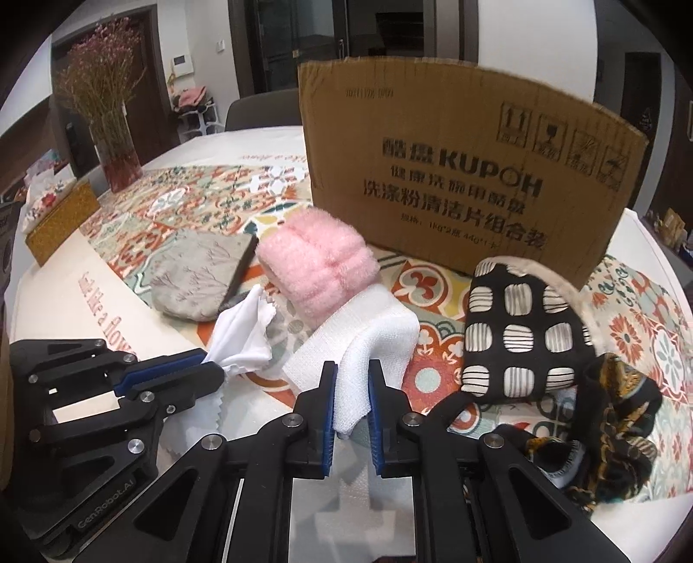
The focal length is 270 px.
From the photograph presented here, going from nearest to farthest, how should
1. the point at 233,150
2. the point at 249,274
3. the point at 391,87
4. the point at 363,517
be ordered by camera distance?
the point at 363,517 → the point at 391,87 → the point at 249,274 → the point at 233,150

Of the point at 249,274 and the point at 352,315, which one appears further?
the point at 249,274

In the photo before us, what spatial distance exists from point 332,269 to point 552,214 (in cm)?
13.8

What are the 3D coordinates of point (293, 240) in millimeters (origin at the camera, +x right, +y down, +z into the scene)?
(-37, -37, 165)

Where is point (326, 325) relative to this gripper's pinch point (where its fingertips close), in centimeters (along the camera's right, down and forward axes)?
(-1.4, -2.2, 1.3)

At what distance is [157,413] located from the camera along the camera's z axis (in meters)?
0.082

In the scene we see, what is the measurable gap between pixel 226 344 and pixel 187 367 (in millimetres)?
26

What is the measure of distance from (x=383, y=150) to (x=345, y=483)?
0.194 m

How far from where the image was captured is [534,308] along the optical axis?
12.4 cm

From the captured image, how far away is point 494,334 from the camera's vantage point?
5.18 inches

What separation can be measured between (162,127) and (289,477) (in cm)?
236.7

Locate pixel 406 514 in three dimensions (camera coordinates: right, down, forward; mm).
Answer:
(27, 104, 96)

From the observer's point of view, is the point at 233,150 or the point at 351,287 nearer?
the point at 351,287

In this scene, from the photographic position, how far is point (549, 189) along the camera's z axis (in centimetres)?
11.2

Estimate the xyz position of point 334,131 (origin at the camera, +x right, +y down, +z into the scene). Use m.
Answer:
(-0.011, -0.116, 0.159)

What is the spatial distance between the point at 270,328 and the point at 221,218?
0.188 m

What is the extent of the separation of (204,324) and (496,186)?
8.62 inches

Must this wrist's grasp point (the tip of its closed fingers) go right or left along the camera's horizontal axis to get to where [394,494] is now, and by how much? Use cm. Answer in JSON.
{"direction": "right", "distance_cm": 2.0}

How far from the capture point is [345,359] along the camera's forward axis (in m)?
0.114

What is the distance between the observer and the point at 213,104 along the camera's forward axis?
4.828 feet

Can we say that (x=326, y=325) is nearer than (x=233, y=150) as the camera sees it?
Yes

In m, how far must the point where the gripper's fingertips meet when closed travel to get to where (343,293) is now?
0.043

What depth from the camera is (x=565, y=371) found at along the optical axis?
101mm

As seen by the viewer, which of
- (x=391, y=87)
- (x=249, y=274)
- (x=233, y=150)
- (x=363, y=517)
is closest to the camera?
(x=363, y=517)

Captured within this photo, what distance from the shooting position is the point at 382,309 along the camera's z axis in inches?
5.82

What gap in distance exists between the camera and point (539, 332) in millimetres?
120

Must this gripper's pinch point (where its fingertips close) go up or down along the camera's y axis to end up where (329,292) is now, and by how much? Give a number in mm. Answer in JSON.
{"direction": "up", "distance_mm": 39}
